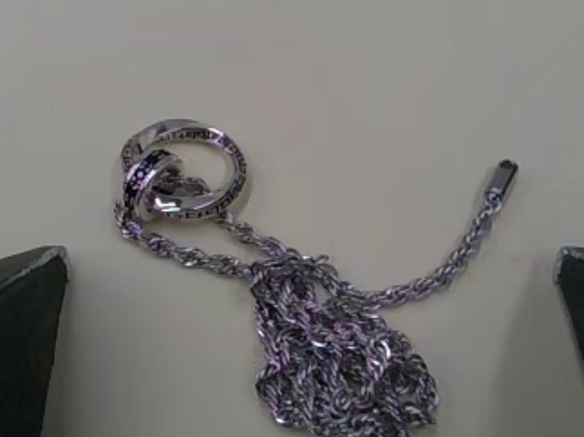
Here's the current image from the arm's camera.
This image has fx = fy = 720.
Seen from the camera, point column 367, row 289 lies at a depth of 4 inches.
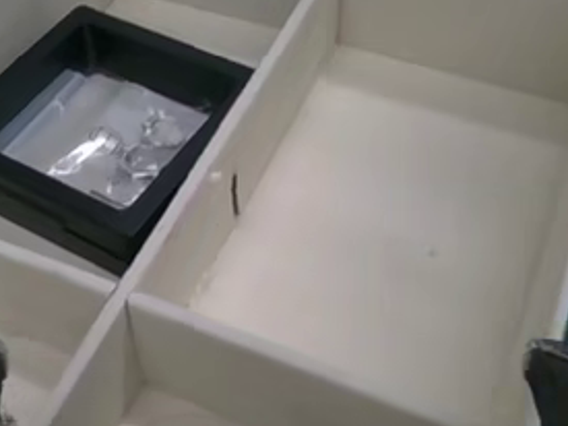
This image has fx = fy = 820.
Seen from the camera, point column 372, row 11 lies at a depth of 10 inches.
